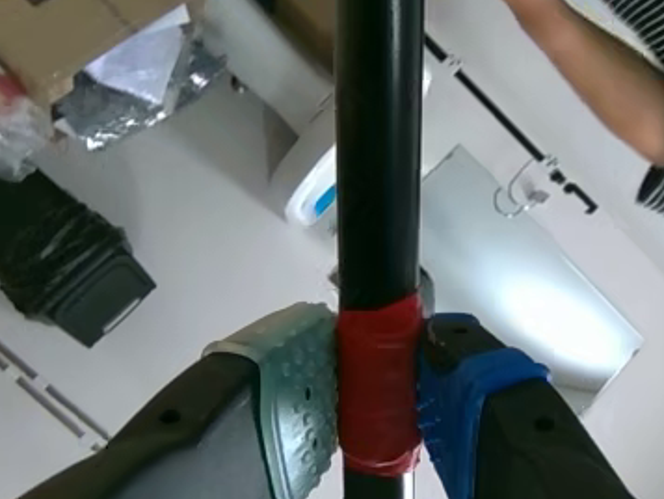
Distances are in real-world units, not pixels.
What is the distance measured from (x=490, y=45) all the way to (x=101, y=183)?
122.4cm

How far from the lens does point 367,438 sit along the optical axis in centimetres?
11.8

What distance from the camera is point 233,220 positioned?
2286mm

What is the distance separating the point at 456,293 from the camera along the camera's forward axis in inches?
91.58

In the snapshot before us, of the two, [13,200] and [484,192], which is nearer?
[13,200]

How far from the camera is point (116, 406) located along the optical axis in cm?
221.9

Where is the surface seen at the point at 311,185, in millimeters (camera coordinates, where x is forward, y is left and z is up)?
(2005, 49, 169)

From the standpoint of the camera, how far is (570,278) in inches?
92.40

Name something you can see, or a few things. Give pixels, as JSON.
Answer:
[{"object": "rod", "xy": [380, 95]}]

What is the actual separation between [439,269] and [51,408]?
1.176 metres

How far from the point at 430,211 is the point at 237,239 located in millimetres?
609

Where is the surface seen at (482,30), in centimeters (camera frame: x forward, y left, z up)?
(220.9, -45.6, 65.7)

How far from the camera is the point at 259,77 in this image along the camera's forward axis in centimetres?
214.5

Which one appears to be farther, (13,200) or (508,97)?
(508,97)

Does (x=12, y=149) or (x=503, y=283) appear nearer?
(x=12, y=149)

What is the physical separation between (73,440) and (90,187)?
2.506 ft

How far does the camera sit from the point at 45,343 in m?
2.215

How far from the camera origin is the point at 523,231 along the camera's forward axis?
2357 mm
